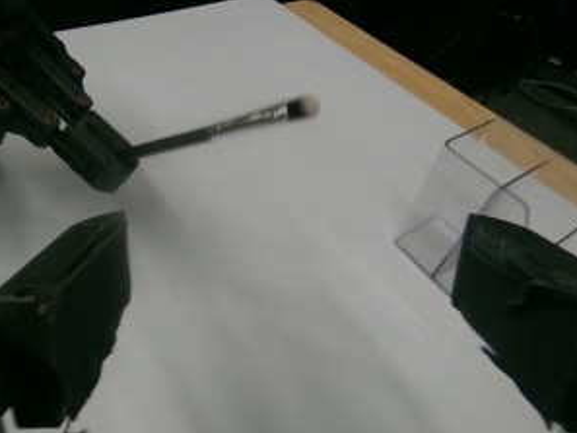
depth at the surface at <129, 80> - 45 cm.
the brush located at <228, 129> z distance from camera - 19 cm.
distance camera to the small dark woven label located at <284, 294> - Not visible.
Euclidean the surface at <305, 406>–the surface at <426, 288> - 13 cm.
